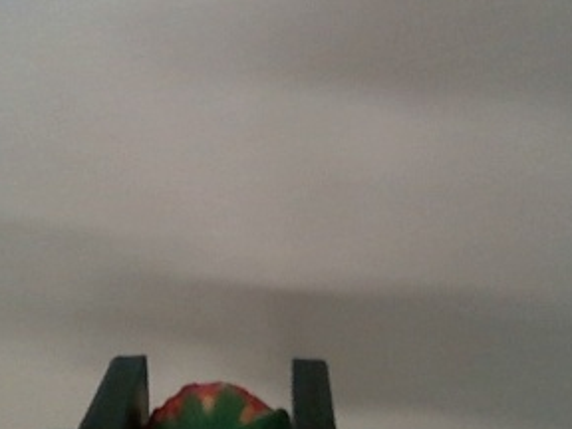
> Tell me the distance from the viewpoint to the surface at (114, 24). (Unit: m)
About 0.181 m.
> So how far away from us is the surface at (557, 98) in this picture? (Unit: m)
I'd say 0.177 m.
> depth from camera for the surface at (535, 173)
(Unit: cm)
Roughly 18.5 cm.
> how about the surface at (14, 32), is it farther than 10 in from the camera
no
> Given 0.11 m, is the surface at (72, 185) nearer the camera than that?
no
